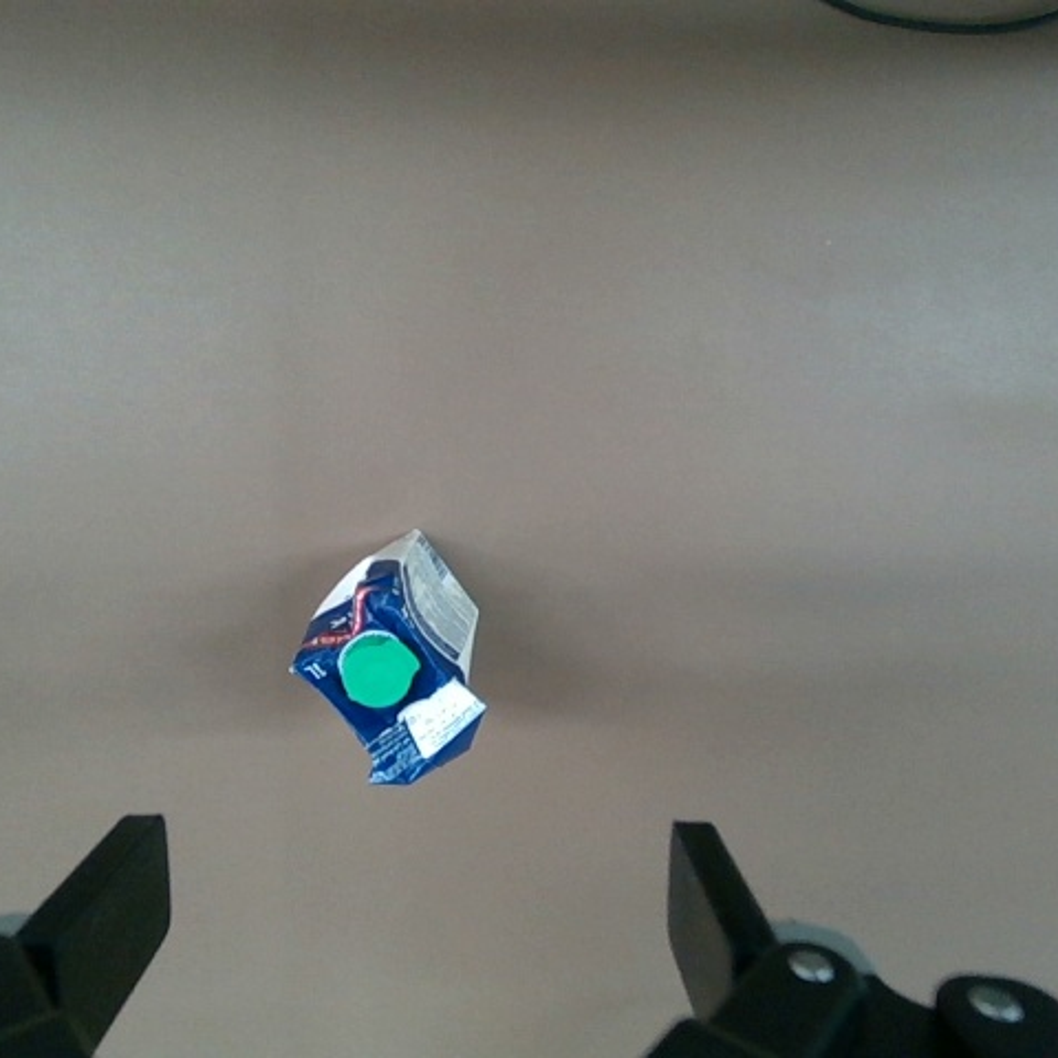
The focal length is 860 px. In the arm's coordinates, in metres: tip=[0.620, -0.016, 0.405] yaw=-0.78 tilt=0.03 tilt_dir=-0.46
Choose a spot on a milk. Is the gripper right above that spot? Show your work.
Milk: at (391, 660)
Going straight down, the gripper lands at: (442, 562)
Offset right in the image ≈ -0.022 m
Offset up in the image ≈ -0.018 m
Image right, in the arm's axes = (cos(yaw), sin(yaw)) = (cos(-0.78), sin(-0.78)) = (0.711, -0.703)
Image up, in the arm's axes = (-sin(yaw), cos(yaw)) = (0.703, 0.711)
Move = offset right × image right + offset up × image up = -0.022 × (0.711, -0.703) + (-0.018) × (0.703, 0.711) = (-0.028, 0.003) m
New position = tip + move = (0.620, -0.016) + (-0.028, 0.003) = (0.592, -0.013) m
Distance to move = √((-0.028)² + 0.003²) = 0.028 m
Lined up (within 0.02 m)? 0.028 ≥ 0.02, so no
